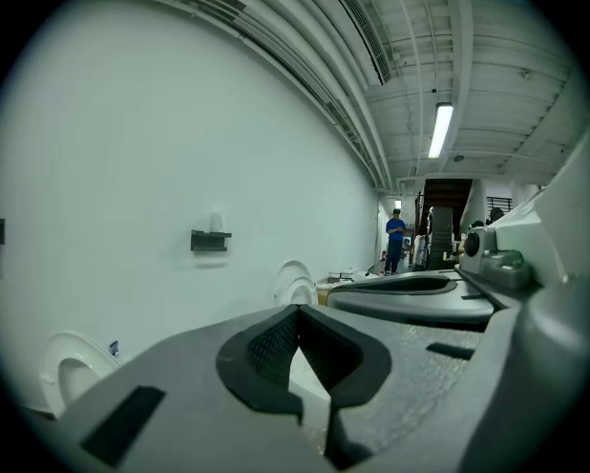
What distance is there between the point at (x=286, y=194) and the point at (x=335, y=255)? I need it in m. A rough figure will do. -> 1.10 m
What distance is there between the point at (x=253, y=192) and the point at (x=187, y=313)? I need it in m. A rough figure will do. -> 0.78 m
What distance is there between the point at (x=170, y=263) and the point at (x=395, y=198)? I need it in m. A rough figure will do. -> 5.26 m
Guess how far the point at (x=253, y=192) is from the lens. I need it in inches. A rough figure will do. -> 34 in
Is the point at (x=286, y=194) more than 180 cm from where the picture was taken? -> no
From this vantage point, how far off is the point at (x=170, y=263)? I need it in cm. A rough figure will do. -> 53 cm
